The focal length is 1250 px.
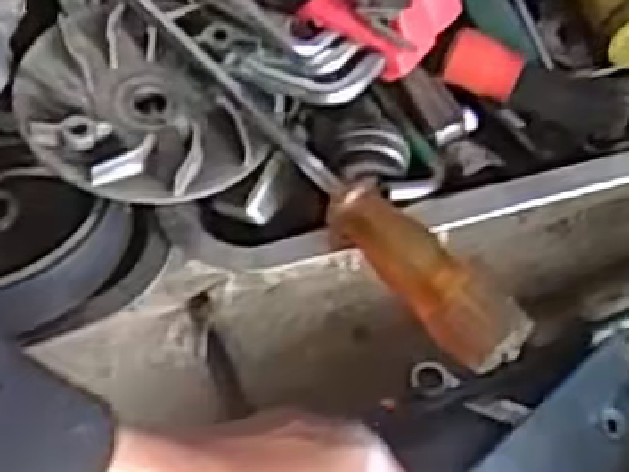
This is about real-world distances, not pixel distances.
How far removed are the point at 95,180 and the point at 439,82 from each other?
153 mm

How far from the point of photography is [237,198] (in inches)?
20.04

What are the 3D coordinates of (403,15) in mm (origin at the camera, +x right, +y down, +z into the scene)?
(36, -88, 495)

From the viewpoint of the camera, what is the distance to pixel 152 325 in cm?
63.7

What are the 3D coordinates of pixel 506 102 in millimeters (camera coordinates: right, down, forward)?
(83, -58, 535)

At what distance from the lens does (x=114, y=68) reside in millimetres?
534

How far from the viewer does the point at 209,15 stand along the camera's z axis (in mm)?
541

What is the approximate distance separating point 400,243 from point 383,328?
16.7cm

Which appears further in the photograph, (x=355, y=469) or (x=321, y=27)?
(x=321, y=27)

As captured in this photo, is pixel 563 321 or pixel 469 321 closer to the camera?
pixel 469 321

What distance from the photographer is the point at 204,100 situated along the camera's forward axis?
1.720ft

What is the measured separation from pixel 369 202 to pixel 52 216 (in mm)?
132

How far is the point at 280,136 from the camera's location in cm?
51.1

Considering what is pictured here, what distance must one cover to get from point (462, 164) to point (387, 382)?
0.482 ft

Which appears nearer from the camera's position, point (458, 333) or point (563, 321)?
point (458, 333)

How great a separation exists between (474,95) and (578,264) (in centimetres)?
16.1

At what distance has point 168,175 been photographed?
1.640ft

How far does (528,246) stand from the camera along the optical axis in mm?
655

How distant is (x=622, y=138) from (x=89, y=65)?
0.227m

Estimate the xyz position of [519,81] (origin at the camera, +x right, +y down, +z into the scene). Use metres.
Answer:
(0.088, -0.067, 0.532)

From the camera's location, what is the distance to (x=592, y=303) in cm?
64.5

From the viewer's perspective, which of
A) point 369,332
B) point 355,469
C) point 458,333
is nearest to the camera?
point 355,469

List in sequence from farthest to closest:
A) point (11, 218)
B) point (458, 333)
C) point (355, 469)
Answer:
point (11, 218), point (458, 333), point (355, 469)
